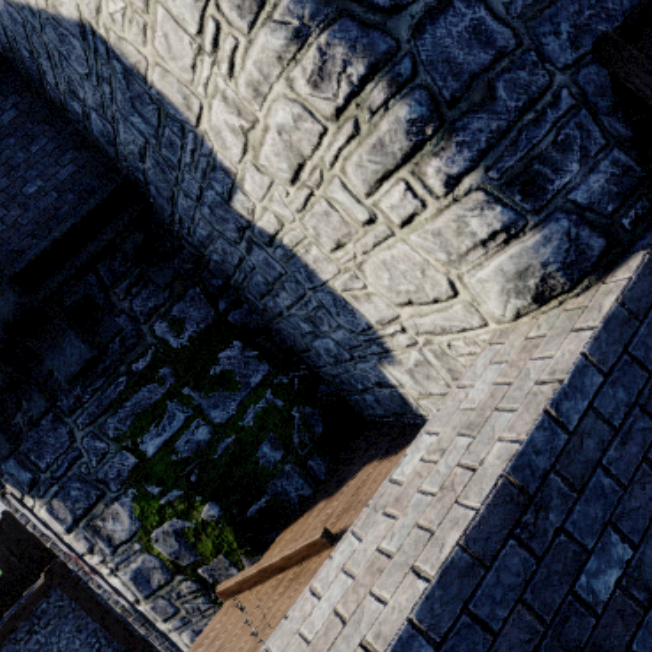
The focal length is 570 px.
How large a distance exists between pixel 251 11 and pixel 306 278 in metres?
2.69

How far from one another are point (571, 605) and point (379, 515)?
1.00 metres

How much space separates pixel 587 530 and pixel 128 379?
555cm

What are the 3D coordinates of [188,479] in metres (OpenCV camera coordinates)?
(-1.77, 1.91, 7.20)

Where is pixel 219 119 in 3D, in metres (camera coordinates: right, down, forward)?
(-0.82, -1.59, 4.15)

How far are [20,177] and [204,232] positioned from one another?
2.32 metres

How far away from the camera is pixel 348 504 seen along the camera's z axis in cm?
634

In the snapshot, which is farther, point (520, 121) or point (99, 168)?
point (99, 168)

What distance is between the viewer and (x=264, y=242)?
18.0ft

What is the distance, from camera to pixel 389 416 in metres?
7.08

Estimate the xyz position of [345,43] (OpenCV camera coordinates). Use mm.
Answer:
(103, -1593, 3070)

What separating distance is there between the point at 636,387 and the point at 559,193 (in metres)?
1.11

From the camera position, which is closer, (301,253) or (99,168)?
(301,253)

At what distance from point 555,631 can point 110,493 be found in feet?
20.8

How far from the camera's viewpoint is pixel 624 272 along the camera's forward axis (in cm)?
320

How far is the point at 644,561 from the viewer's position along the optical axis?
289cm

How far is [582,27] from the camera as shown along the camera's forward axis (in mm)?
3443

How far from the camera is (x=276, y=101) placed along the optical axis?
138 inches

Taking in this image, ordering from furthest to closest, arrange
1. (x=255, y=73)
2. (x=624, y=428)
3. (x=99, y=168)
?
(x=99, y=168), (x=255, y=73), (x=624, y=428)

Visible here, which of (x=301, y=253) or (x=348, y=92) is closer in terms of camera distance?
(x=348, y=92)

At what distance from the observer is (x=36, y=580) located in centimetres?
1579

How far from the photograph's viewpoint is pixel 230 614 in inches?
259

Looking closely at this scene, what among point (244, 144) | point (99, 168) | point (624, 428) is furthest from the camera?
point (99, 168)
